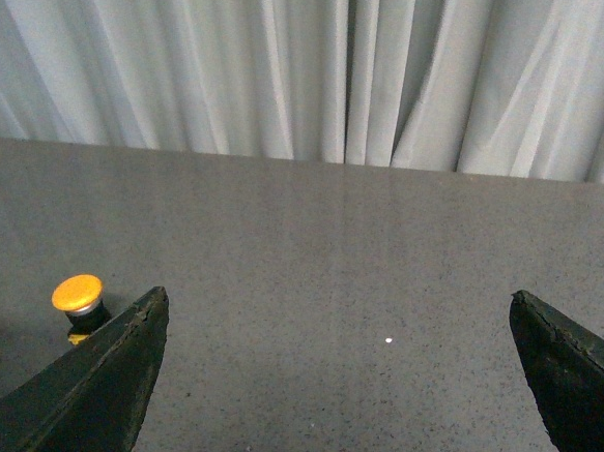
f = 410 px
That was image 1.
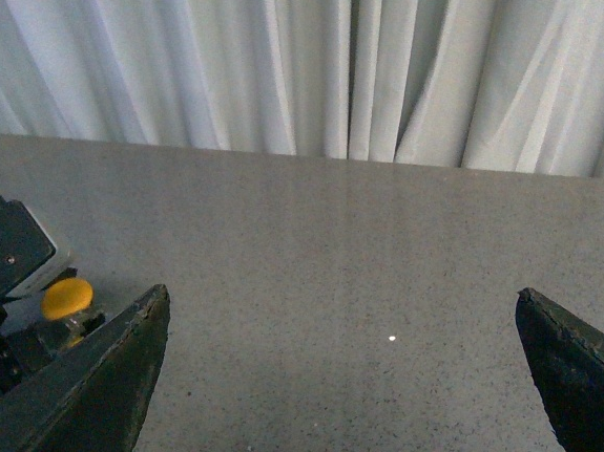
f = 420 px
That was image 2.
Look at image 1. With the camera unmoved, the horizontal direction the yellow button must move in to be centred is right.
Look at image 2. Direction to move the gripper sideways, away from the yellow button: right.
